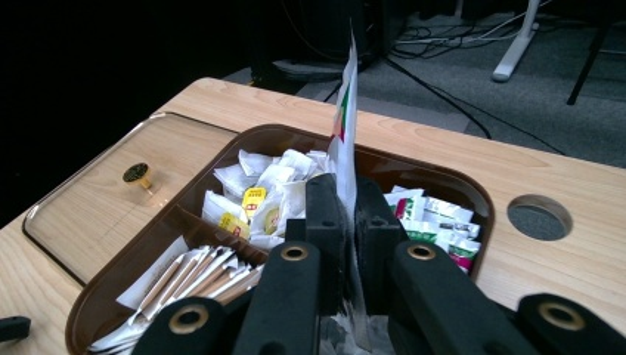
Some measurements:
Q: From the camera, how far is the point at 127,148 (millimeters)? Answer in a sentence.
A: The point at 127,148 has a depth from the camera of 476 mm.
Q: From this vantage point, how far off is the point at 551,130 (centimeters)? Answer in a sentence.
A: The point at 551,130 sits 118.7 cm from the camera.
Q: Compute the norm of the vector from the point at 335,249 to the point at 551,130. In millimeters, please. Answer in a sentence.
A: Measured in 3D, the distance from the point at 335,249 to the point at 551,130 is 1433 mm.
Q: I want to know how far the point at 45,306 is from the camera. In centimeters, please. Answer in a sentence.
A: The point at 45,306 lies at roughly 32.1 cm from the camera.
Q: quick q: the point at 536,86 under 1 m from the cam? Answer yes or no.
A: No
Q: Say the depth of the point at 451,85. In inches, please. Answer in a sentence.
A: The range from the camera to the point at 451,85 is 58.7 in.
